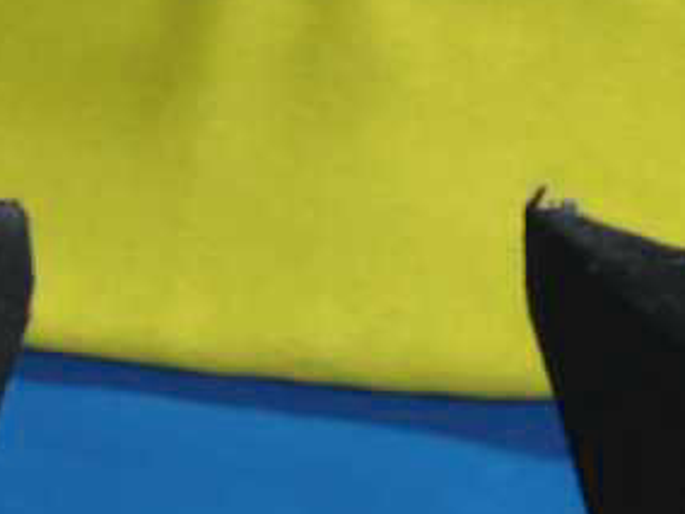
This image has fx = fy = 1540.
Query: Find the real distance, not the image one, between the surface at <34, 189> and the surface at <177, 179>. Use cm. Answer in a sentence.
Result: The distance is about 3.4 cm.
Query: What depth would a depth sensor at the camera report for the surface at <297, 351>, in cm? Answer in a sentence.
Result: I'd say 34.2 cm.
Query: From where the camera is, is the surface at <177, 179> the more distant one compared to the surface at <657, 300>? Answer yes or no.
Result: yes
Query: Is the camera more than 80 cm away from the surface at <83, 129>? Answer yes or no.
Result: no
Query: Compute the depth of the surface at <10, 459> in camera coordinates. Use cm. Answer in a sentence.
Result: It's 32.7 cm away.
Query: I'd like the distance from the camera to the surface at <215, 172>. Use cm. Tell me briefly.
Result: 36.3 cm from the camera.
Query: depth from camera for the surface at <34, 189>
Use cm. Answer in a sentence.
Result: The surface at <34, 189> sits about 36.3 cm away.
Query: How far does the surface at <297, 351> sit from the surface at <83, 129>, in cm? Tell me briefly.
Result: Somewhere around 8.1 cm.
